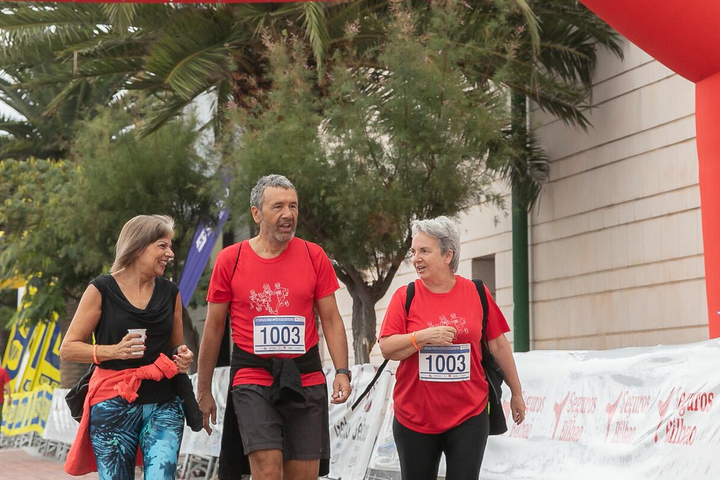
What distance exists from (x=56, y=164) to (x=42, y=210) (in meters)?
2.84

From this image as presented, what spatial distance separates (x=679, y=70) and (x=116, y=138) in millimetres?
12696

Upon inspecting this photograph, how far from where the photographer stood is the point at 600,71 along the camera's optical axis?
16.4 metres

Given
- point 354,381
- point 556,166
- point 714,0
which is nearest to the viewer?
point 714,0

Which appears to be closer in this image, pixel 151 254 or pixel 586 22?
pixel 151 254

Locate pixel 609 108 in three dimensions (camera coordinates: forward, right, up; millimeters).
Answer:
(16138, 2744, 1442)

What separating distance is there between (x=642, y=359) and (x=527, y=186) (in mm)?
9842

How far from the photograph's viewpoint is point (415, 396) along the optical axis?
692cm

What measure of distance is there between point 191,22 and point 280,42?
2.29 metres

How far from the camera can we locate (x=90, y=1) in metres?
10.3

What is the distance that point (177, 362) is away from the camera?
6.62m

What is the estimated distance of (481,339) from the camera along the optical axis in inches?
280

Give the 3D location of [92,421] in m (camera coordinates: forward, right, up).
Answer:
(6.62, -1.21, -0.83)

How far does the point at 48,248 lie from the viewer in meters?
24.4

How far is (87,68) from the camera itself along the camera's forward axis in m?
18.6

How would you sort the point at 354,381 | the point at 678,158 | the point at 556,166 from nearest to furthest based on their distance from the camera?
1. the point at 354,381
2. the point at 678,158
3. the point at 556,166

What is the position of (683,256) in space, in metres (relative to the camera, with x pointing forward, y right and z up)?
(14.65, 3.22, -0.16)

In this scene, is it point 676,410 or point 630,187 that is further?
point 630,187

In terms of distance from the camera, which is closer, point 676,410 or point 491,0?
point 676,410

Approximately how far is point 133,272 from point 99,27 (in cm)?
1321

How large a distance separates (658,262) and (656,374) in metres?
7.71

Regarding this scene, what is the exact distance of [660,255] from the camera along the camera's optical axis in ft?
49.8

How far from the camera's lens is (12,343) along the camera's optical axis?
42076 millimetres
